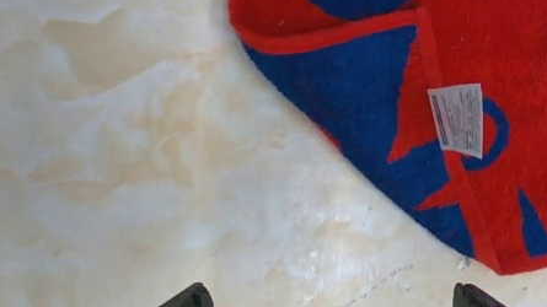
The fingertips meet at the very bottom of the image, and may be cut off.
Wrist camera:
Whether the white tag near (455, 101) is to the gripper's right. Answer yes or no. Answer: yes
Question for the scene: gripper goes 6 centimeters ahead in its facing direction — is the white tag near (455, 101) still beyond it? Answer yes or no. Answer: yes
